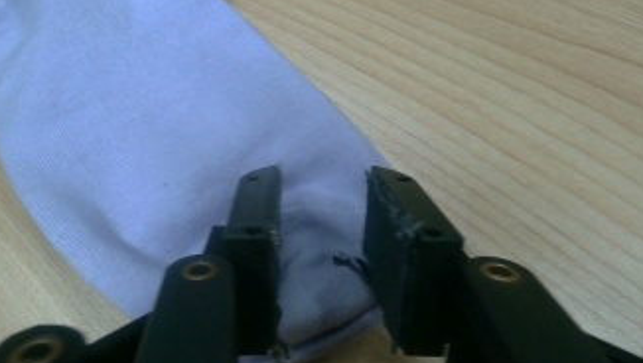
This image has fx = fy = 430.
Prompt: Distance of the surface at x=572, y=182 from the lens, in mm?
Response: Approx. 126 millimetres

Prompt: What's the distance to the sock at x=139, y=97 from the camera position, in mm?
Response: Approx. 112 millimetres

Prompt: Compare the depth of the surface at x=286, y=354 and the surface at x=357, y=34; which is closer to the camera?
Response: The surface at x=286, y=354

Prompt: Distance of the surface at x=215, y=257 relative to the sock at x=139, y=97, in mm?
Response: Approx. 64 millimetres

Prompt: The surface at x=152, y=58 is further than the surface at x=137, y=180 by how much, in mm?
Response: Approx. 24 millimetres

